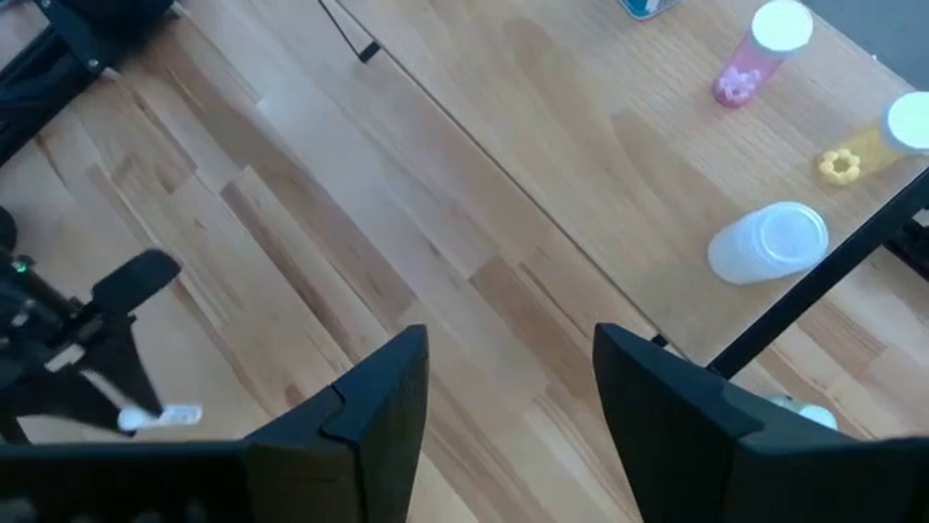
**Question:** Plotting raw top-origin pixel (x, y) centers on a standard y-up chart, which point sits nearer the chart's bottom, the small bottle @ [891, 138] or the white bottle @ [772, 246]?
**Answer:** the small bottle

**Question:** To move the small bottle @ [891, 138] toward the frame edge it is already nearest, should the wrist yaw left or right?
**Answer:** left

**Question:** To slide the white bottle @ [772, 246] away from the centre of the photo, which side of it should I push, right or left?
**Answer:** left

